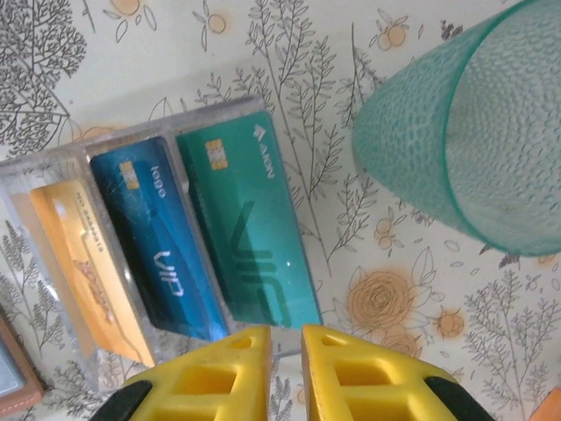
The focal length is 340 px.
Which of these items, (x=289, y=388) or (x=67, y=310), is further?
(x=289, y=388)

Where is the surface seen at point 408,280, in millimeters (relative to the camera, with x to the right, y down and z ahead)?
(79, 44, 215)

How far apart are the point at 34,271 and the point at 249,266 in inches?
4.68

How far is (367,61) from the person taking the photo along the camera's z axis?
182 mm

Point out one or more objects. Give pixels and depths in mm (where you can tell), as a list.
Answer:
- clear acrylic card holder (53, 167)
- credit cards (166, 254): 140 mm

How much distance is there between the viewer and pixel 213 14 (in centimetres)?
16.4

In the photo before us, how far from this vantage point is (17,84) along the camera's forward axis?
15.6 cm

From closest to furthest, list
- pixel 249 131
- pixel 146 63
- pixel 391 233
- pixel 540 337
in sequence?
pixel 249 131
pixel 146 63
pixel 391 233
pixel 540 337

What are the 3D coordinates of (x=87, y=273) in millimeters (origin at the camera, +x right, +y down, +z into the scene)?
(-87, 28, 151)

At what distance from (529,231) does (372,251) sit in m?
0.09

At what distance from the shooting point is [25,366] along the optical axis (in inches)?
7.03

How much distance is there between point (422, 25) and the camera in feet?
0.60

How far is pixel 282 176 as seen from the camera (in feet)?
0.39

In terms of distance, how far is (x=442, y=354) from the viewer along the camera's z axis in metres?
0.23

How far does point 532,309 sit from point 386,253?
125mm

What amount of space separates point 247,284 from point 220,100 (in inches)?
3.67

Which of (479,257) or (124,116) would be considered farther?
(479,257)

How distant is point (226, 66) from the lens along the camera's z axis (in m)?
0.17
